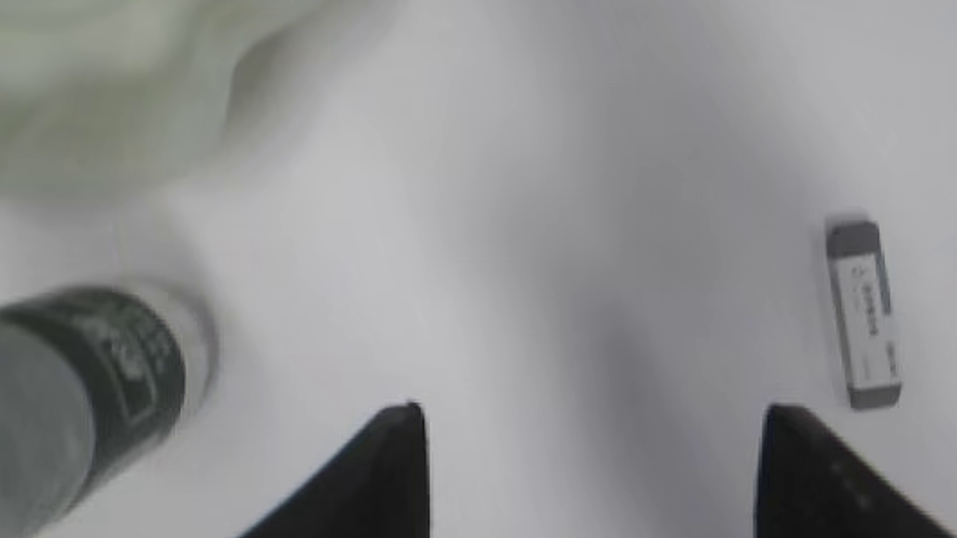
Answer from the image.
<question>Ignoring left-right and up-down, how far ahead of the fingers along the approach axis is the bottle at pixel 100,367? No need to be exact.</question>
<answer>10 centimetres along the approach axis.</answer>
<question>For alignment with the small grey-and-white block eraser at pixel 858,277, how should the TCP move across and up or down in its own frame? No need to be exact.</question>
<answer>To line the gripper up with the small grey-and-white block eraser at pixel 858,277 in its own frame, it should move 9 centimetres to the right and 4 centimetres down.</answer>
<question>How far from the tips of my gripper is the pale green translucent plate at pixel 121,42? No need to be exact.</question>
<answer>The pale green translucent plate at pixel 121,42 is 22 centimetres away.</answer>
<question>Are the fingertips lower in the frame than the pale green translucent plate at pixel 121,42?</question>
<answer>Yes.</answer>
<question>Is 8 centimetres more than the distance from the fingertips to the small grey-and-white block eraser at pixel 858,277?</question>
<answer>no</answer>
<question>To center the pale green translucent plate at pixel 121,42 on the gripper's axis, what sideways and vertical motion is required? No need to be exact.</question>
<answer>The in-plane displacement from the gripper axis to the pale green translucent plate at pixel 121,42 amounts to 14 centimetres to the left and 3 centimetres up.</answer>
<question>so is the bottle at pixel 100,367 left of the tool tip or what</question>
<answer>yes</answer>
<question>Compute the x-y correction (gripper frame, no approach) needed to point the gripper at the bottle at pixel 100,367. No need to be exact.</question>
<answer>Aligning the claw with the bottle at pixel 100,367 in the gripper frame takes 12 centimetres to the left and 4 centimetres down.</answer>
